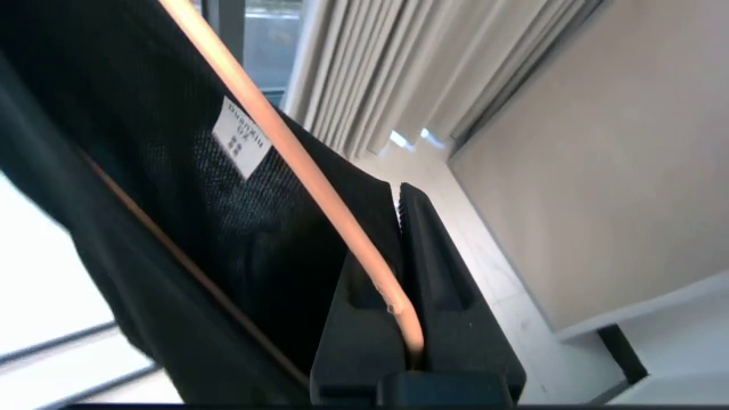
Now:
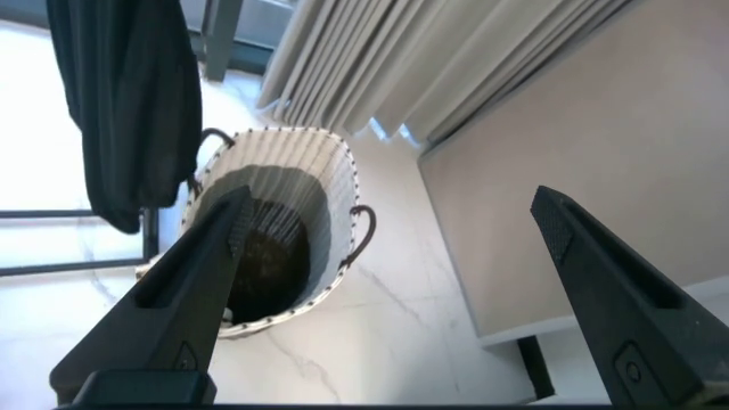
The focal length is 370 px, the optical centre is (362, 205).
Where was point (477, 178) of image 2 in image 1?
[517, 170]
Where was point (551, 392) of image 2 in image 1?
[644, 373]
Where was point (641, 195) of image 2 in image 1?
[712, 162]
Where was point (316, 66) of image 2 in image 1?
[329, 102]
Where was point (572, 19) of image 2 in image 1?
out of view
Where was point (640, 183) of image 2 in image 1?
[708, 150]
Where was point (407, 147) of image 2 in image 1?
[432, 149]
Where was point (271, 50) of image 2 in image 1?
[282, 92]
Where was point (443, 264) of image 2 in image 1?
[500, 265]
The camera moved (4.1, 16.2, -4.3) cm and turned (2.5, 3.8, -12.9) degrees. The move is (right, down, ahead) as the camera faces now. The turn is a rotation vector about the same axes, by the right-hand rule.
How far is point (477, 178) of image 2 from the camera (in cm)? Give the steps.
Match in image 1: (517, 170)
Lens distortion: small
With the camera's turn undone = (517, 170) rotated by (-2.5, -3.8, 12.9) degrees = (491, 219)
Parallax in y = 219 - 178 = 41 px
Pixels from centre = 219 - 205 = 14 px
Depth = (focal length × move down - pixels from centre × move ahead) / parallax = (370 × 16.2 - 14 × (-4.3)) / 41 = (5994 - (-60.2)) / 41 = 6054.2 / 41 = 147.7 cm
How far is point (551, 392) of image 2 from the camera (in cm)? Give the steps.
Match in image 1: (644, 373)
Lens distortion: small
With the camera's turn undone = (644, 373) rotated by (-2.5, -3.8, 12.9) degrees = (569, 440)
Parallax in y = 440 - 392 = 48 px
Pixels from centre = 440 - 205 = 235 px
Depth = (focal length × move down - pixels from centre × move ahead) / parallax = (370 × 16.2 - 235 × (-4.3)) / 48 = (5994 - (-1010.5)) / 48 = 7004.5 / 48 = 145.9 cm
